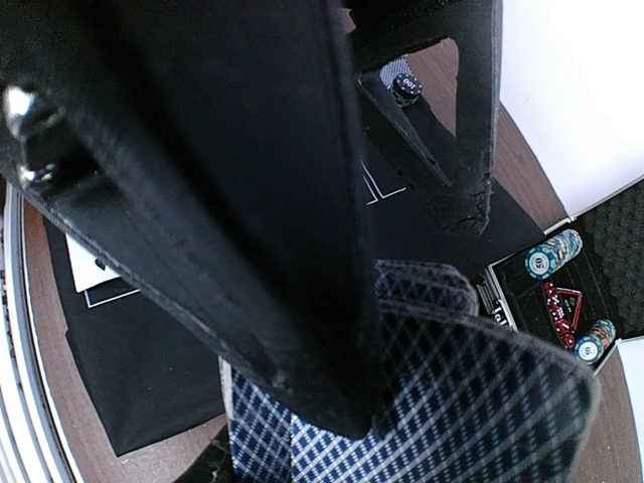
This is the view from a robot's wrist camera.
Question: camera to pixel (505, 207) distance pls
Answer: roughly 35.0cm

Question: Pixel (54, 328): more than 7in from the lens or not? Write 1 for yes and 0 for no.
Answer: 1

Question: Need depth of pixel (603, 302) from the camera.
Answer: roughly 36.5cm

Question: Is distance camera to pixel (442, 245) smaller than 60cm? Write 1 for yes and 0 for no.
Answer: 1

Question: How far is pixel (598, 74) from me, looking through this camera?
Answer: roughly 34.1cm

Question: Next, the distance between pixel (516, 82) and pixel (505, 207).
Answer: roughly 28.9cm

